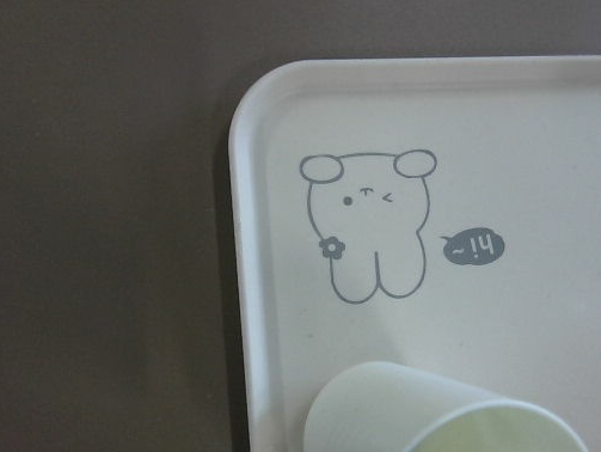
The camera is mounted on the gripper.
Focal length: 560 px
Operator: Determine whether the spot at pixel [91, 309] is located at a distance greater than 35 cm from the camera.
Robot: No
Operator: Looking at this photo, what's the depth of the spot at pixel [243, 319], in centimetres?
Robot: 21.7
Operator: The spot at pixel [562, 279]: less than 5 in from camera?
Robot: No
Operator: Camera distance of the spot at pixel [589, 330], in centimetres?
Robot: 24.8
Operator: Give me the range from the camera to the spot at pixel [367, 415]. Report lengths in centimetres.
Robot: 19.2
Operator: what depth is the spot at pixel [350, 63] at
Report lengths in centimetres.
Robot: 22.9
